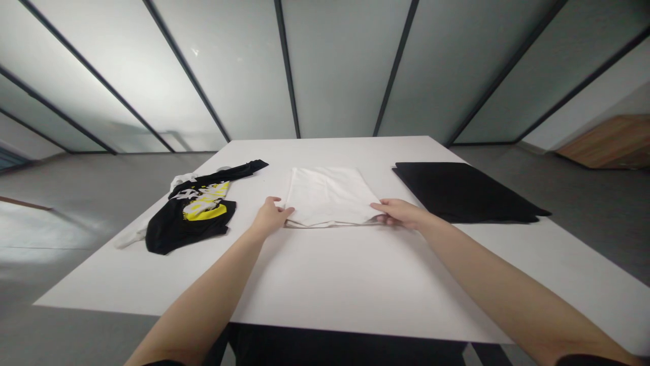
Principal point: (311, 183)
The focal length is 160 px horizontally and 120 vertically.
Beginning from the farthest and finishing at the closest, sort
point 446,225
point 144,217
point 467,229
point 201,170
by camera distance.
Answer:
1. point 201,170
2. point 144,217
3. point 467,229
4. point 446,225

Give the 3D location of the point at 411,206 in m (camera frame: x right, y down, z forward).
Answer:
(0.244, 0.073, 0.386)

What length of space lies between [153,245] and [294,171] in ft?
1.69

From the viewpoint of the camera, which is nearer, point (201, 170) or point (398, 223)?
point (398, 223)

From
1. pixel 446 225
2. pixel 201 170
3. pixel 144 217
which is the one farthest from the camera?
pixel 201 170

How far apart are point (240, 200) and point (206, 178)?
7.99 inches

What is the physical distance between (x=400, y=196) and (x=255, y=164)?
0.62m

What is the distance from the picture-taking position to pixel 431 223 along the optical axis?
0.34 metres

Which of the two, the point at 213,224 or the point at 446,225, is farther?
the point at 213,224

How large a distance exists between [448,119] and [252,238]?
2.67m

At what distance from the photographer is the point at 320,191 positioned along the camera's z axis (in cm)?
55.4

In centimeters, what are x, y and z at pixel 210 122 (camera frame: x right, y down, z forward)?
(-130.5, -105.1, 204.6)

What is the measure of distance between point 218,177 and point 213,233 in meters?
0.30

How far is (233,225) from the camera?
0.47 meters

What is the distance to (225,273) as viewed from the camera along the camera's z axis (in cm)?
29.4

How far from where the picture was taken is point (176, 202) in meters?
0.51

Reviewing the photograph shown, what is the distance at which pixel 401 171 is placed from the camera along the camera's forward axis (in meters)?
0.64

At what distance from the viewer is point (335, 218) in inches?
17.84

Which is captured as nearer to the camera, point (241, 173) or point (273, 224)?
point (273, 224)

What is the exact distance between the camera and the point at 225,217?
490mm

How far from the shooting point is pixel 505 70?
54.89 inches

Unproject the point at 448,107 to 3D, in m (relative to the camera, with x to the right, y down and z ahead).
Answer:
(1.538, -1.130, 1.764)

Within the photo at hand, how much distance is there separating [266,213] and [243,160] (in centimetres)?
49.8
